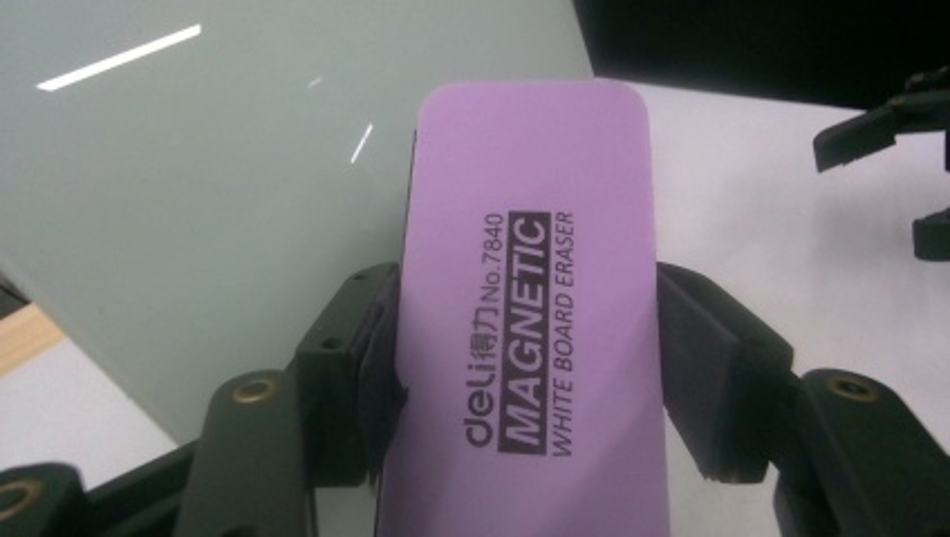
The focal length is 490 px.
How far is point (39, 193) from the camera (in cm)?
9.8
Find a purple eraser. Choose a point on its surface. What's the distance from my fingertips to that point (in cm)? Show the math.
Where the fingertips would meet: pixel (516, 300), depth ≈ 11.4 cm
Purple eraser: pixel (525, 457), depth ≈ 7.7 cm
Ahead = object depth − fingertip depth = 7.7 − 11.4 = -3.7 cm
Right of the fingertips ≈ -0.2 cm
Down from the fingertips ≈ 2.2 cm
Straight-line distance = √(ahead² + right² + down²) = √((-3.7)² + (-0.2)² + 2.2²) = 4.3 cm
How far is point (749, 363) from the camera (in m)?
0.064
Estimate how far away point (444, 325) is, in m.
0.082
